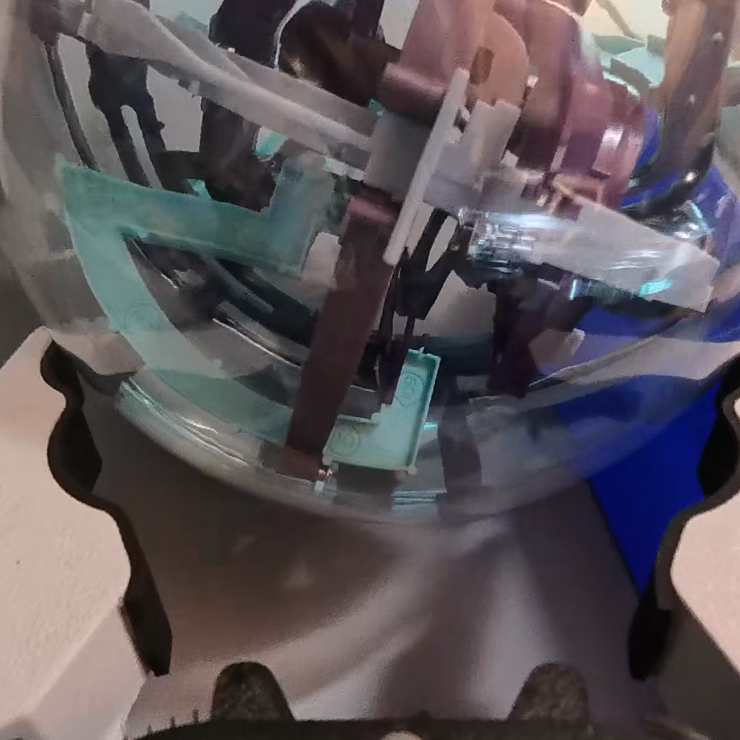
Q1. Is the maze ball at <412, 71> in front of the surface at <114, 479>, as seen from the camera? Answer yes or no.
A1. Yes.

